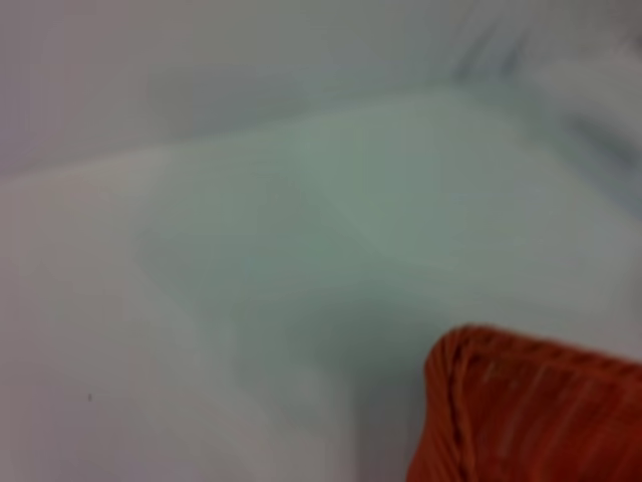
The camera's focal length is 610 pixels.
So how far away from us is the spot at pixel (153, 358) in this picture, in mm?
305 mm.
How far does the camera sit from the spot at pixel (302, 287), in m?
About 0.357 m.
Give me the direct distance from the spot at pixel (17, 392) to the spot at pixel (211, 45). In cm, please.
Approximately 20.8 cm.
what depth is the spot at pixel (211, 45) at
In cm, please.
Depth: 35.1 cm.
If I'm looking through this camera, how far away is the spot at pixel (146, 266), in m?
Roughly 0.338 m.
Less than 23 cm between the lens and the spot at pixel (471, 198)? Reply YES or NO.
NO
